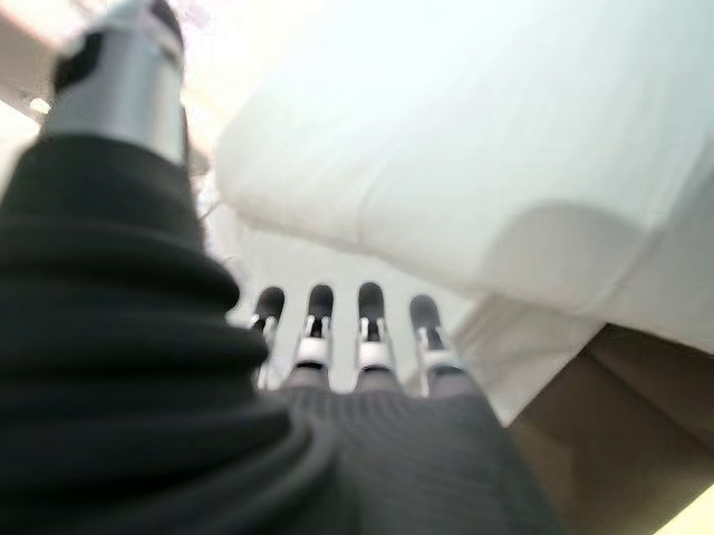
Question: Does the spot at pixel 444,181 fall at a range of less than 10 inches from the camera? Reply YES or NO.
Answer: NO.

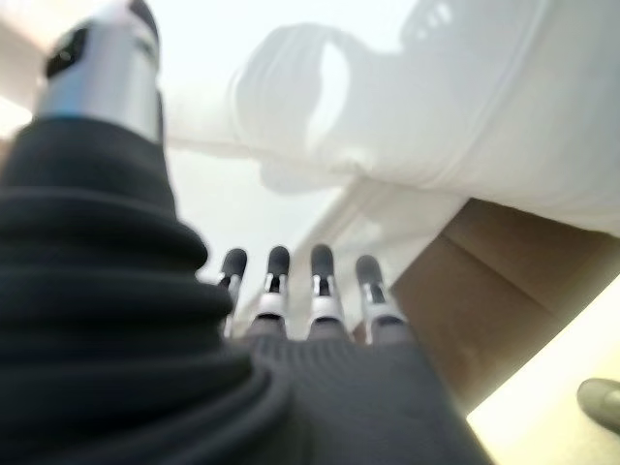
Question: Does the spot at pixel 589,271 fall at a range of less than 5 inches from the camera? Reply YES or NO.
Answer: NO.

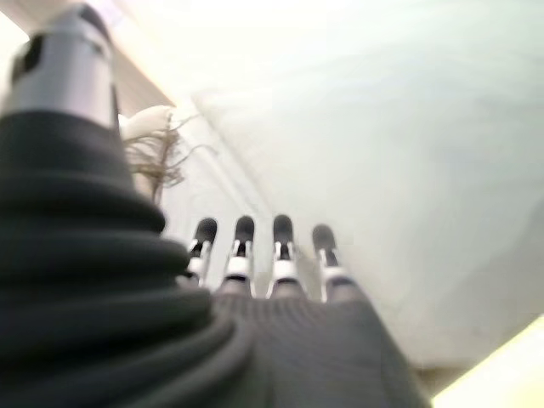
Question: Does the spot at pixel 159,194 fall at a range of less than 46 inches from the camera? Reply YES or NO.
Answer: YES.

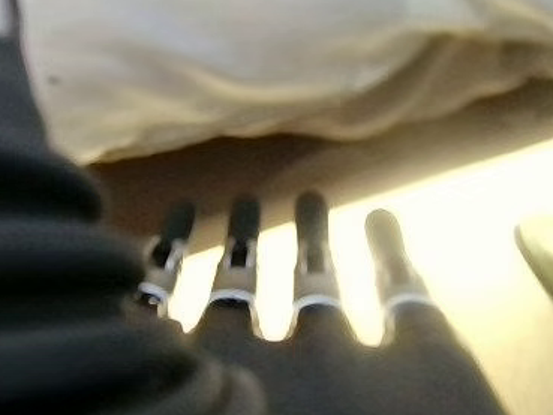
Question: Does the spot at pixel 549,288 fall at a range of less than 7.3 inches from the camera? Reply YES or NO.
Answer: NO.

